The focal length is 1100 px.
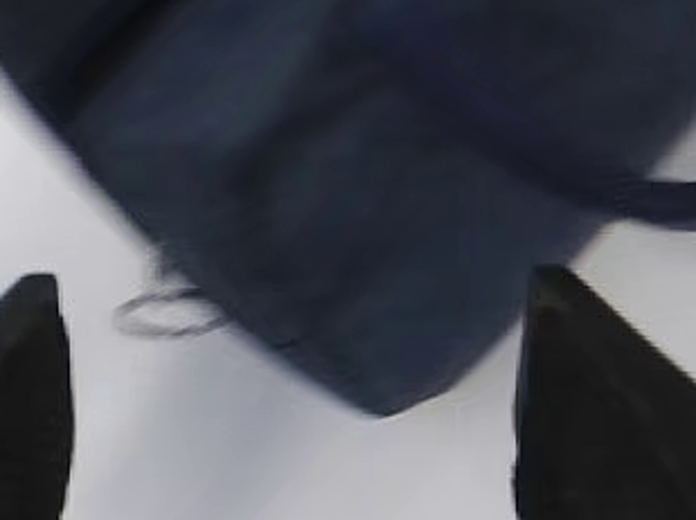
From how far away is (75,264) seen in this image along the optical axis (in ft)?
1.323

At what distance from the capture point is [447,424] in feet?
1.167

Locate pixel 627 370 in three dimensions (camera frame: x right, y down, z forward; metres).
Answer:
(0.024, 0.009, 0.098)

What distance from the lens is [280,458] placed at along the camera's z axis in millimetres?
363

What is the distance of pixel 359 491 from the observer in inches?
13.95

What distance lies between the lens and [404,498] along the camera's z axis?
1.152 ft

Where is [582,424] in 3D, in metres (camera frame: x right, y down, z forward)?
(0.020, 0.014, 0.100)

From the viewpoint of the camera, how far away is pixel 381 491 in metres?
0.353

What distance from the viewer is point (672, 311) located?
35.2 centimetres

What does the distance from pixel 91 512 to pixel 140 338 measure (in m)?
0.058

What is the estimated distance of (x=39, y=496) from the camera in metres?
0.109

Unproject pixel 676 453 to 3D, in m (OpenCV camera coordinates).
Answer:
(0.024, 0.014, 0.086)

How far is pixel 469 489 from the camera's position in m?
0.347
